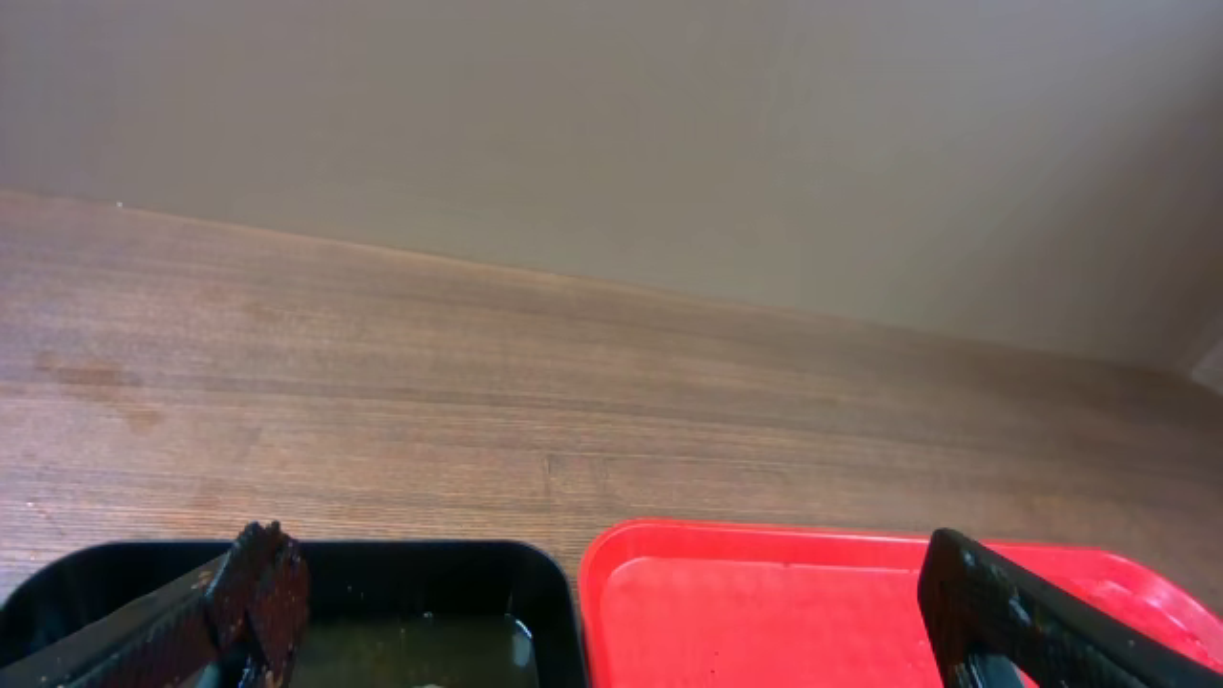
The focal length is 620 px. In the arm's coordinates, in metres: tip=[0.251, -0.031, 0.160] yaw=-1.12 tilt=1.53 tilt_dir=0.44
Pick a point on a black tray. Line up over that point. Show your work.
Black tray: at (385, 583)
Spot straight below the gripper: below the picture
Error right in the picture ≈ -0.057 m
Error up in the picture ≈ 0.109 m
Picture right, in the arm's axes = (cos(yaw), sin(yaw)) = (cos(-1.12), sin(-1.12)) = (0.436, -0.900)
Picture up, in the arm's axes = (-sin(yaw), cos(yaw)) = (0.900, 0.436)
Move = error right × picture right + error up × picture up = -0.057 × (0.436, -0.900) + 0.109 × (0.900, 0.436) = (0.073, 0.099) m
New position = tip + move = (0.251, -0.031) + (0.073, 0.099) = (0.324, 0.068) m
Distance to move = √(0.073² + 0.099²) = 0.123 m
Lined up before the move (within 0.02 m)? 0.123 ≥ 0.02, so no
